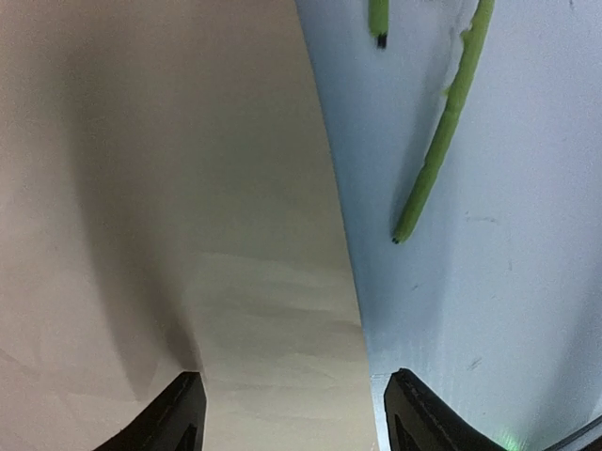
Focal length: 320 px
Input: Point (327, 376) from point (477, 318), distance? [millimetres]
Output: 60 mm
Input: Is point (477, 318) at less than 240 mm from the camera?
Output: Yes
Input: distance camera point (411, 400)
[millimetres]
Output: 76 mm
Input: Hey, which is nearer the camera, point (545, 342) or point (452, 116)?
Output: Point (452, 116)
Input: I need to know: is point (372, 235) over 70 mm from the camera?
Output: Yes
Input: Could you estimate how far point (327, 376) is from the camera? [millimetres]
Output: 109 mm
Input: is point (341, 235) further away than 200 mm from cam
Output: No
Input: What's the distance between point (452, 116) and point (545, 342)? [millimetres]
Output: 114 mm
